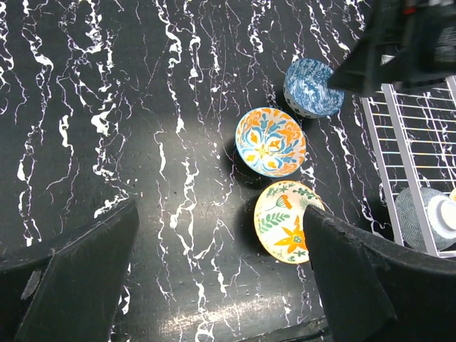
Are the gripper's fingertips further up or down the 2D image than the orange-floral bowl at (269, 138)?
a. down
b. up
a
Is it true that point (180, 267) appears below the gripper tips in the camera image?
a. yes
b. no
a
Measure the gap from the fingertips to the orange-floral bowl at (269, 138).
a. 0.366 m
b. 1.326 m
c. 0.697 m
a
